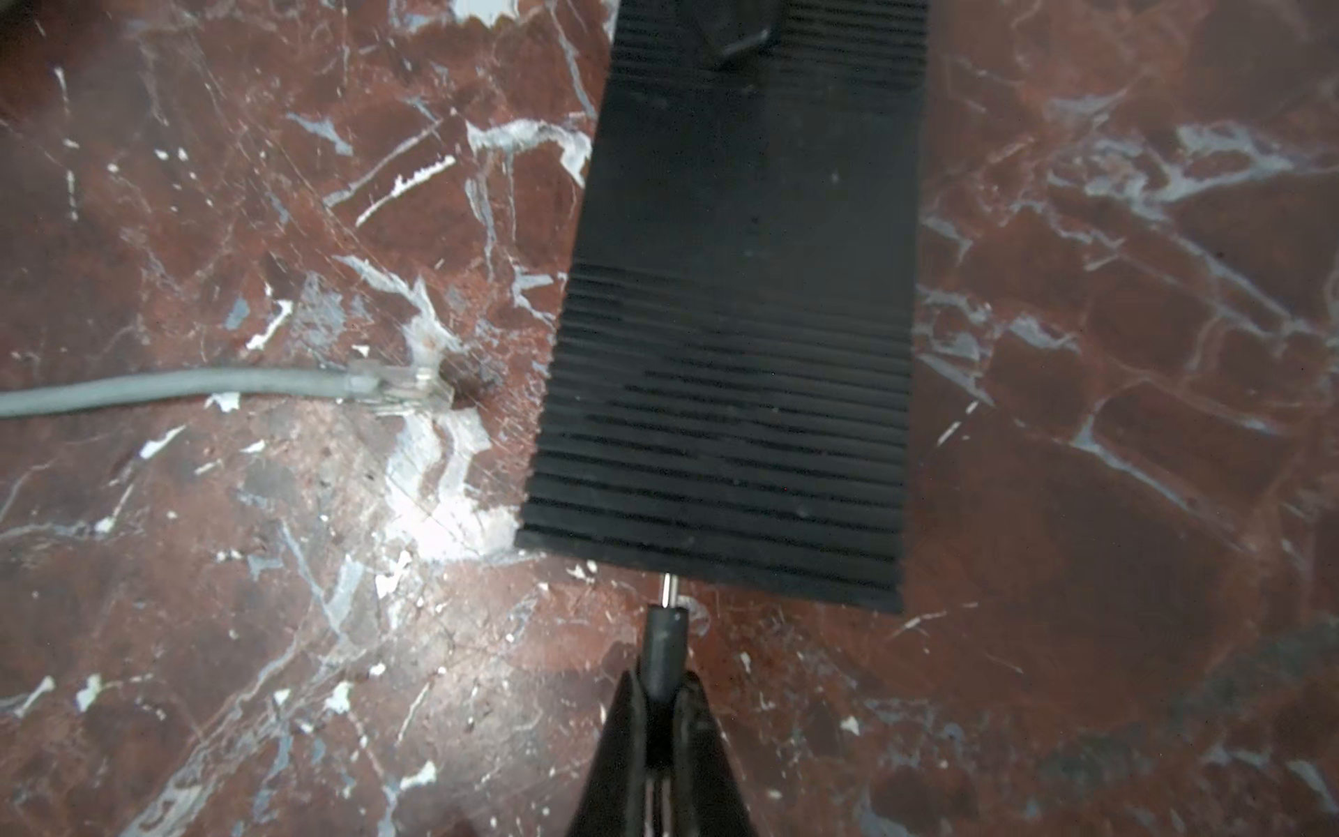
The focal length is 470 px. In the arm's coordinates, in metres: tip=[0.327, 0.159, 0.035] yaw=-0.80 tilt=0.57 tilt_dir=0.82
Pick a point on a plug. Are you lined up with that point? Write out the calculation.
Plug: pixel (666, 642)
Spot straight below the gripper: (650, 643)
Offset right in the image ≈ 0.004 m
Offset up in the image ≈ 0.013 m
Image right, in the arm's axes = (cos(yaw), sin(yaw)) = (cos(-0.80), sin(-0.80)) = (0.697, -0.717)
Image up, in the arm's axes = (-sin(yaw), cos(yaw)) = (0.717, 0.697)
Move = offset right × image right + offset up × image up = 0.004 × (0.697, -0.717) + 0.013 × (0.717, 0.697) = (0.012, 0.006) m
New position = tip + move = (0.327, 0.159) + (0.012, 0.006) = (0.339, 0.165) m
Length of the move = √(0.012² + 0.006²) = 0.013 m
Lined up (within 0.02 m)? 0.013 < 0.02, so yes
